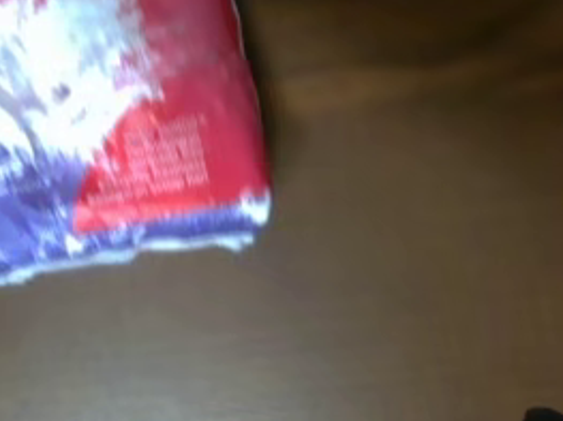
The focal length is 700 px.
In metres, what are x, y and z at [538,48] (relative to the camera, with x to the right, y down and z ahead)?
(0.090, -0.059, 0.276)

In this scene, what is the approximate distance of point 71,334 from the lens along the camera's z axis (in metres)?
0.267

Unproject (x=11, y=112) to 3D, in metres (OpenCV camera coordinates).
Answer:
(-0.084, -0.031, 0.206)

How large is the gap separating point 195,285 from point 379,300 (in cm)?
6.9

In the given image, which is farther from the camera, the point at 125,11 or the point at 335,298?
the point at 335,298

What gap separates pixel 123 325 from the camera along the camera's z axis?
0.268 meters

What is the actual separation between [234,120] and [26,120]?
0.213 ft

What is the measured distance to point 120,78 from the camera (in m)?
0.209

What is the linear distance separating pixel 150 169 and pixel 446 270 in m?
0.121

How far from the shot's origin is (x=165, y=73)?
0.212 m

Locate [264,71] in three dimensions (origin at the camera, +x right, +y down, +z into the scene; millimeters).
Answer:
(-8, -53, 273)

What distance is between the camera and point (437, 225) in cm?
27.3

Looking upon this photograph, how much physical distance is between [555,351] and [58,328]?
0.186 meters

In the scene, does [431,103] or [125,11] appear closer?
[125,11]

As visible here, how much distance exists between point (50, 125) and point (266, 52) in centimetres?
9.6

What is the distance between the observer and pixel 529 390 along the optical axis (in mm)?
273

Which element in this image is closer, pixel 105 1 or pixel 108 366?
pixel 105 1

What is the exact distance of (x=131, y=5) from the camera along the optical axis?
21.2 centimetres

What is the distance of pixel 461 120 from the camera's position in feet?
0.901

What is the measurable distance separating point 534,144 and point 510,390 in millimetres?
90

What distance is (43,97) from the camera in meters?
0.210
